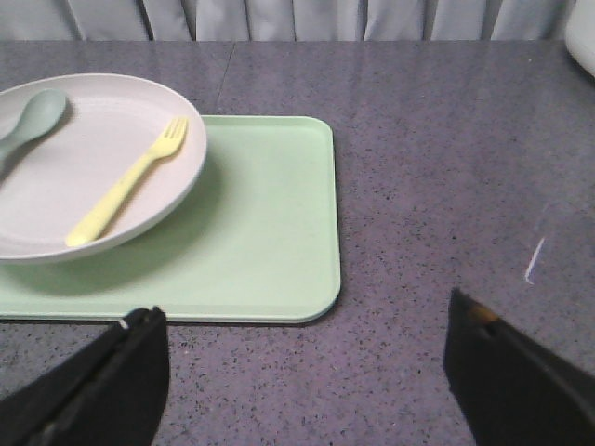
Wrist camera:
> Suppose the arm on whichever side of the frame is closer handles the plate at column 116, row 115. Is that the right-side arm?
No.
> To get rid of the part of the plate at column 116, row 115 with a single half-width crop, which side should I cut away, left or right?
Left.
